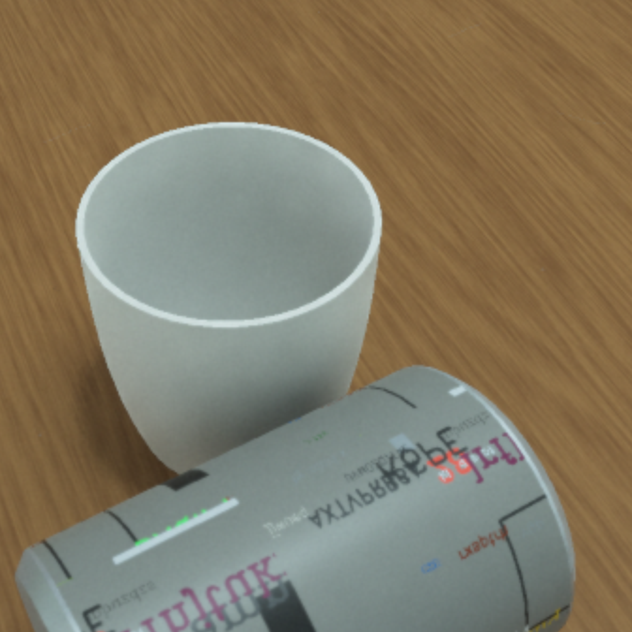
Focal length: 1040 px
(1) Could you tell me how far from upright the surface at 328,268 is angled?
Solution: 5°.
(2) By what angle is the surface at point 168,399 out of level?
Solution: 86°.
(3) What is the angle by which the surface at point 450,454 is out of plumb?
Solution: 82°.
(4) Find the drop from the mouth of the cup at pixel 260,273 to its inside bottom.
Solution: 3.0 inches.
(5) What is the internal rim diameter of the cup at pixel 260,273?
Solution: 2.9 inches.
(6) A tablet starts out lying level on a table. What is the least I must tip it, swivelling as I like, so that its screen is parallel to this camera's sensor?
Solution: 43°.
